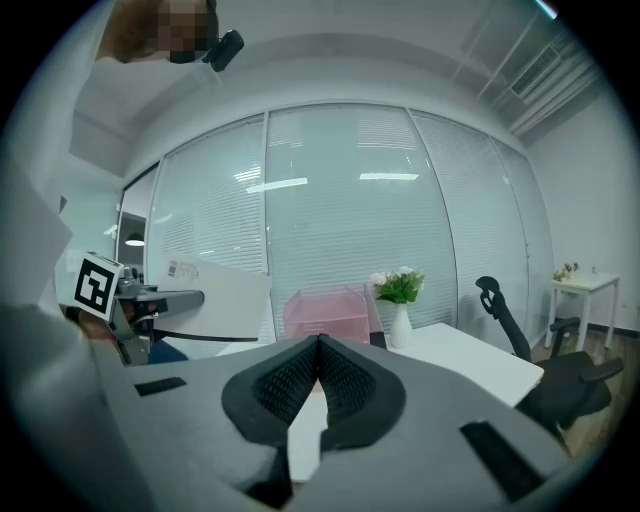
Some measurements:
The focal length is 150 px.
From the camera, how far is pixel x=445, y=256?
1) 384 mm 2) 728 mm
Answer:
2) 728 mm
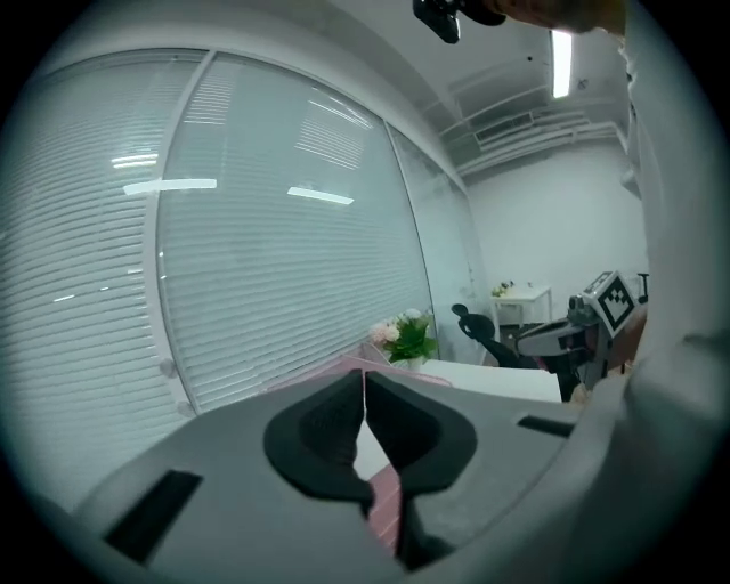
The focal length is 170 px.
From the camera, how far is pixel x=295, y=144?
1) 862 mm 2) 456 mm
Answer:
2) 456 mm
